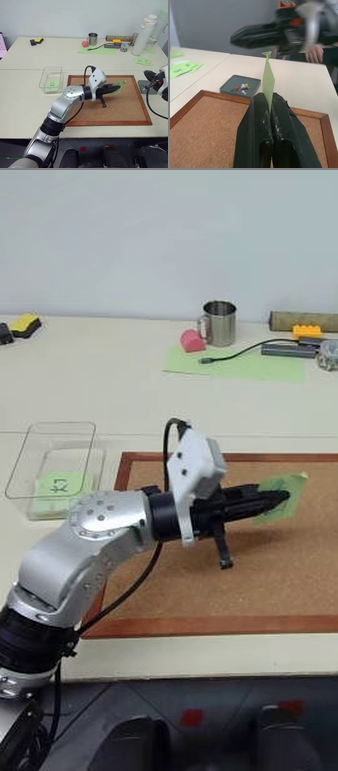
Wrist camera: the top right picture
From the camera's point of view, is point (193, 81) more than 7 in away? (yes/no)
yes
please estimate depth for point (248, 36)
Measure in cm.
20.8 cm
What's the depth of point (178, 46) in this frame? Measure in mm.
863 mm
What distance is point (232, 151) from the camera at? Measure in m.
0.208 m
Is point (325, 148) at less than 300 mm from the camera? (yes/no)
yes
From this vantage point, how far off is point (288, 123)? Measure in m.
0.063 m
